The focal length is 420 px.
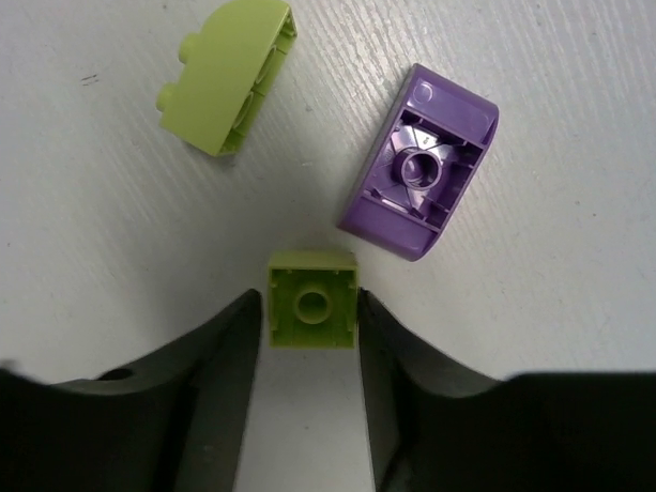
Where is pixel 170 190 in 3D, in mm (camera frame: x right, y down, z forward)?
(-60, -21, 159)

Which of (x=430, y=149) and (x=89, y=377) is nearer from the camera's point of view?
(x=430, y=149)

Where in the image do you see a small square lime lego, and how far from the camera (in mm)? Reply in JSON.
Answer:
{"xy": [314, 301], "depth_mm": 151}

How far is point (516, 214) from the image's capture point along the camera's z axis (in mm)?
163

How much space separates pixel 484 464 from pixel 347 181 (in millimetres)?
127

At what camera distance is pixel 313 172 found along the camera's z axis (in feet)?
0.517

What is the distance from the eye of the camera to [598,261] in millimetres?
168

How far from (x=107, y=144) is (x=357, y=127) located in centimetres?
9.3

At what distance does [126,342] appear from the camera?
0.570ft

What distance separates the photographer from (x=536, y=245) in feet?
0.544

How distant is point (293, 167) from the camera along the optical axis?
0.516ft

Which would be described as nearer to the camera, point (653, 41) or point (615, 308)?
point (653, 41)

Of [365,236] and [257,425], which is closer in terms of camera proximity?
[365,236]

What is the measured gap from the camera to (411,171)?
141mm

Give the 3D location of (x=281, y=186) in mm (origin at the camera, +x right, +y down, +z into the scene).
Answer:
(-17, -22, 159)

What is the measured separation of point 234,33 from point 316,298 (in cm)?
8.8

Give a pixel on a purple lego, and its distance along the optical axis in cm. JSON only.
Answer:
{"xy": [420, 168], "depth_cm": 14.1}

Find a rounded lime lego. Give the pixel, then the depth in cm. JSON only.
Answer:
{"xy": [228, 76], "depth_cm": 12.0}

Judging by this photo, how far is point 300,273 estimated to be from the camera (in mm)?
147

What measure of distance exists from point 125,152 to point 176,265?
4.6cm
